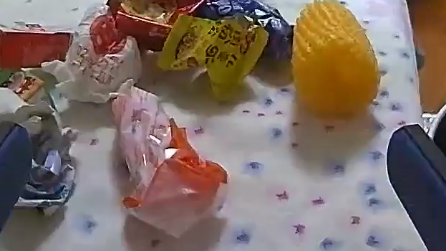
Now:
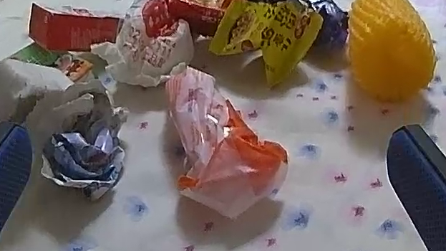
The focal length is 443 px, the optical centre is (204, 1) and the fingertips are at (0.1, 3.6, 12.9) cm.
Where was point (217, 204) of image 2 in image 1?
[160, 223]
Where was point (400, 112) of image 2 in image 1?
[346, 128]
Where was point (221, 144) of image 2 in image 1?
[161, 166]
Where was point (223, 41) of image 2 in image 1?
[170, 57]
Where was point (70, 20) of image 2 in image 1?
[22, 37]
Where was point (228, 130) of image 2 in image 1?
[170, 151]
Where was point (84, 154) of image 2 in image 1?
[35, 174]
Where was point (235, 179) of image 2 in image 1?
[176, 200]
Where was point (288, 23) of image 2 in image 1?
[233, 40]
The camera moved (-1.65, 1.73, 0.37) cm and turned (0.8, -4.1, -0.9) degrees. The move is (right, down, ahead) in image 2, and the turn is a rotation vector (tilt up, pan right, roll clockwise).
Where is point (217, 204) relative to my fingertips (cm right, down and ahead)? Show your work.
In image 1: (160, 223)
Lens distortion: too large to triangulate
Depth by eye ~ 20.7 cm
Right of the camera ~ 0.6 cm
Down from the camera ~ 10.2 cm
From the fingertips = (right, down, depth) - fingertips = (0.6, 10.2, 20.7) - (0.1, 3.6, 12.9) = (0.5, 6.6, 7.8) cm
Between the fingers? no
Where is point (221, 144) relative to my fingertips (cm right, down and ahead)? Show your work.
In image 1: (161, 166)
Lens distortion: too large to triangulate
Depth by eye ~ 21.8 cm
Right of the camera ~ 0.9 cm
Down from the camera ~ 7.3 cm
From the fingertips = (right, down, depth) - fingertips = (0.9, 7.3, 21.8) - (0.1, 3.6, 12.9) = (0.8, 3.7, 8.9) cm
Between the fingers? no
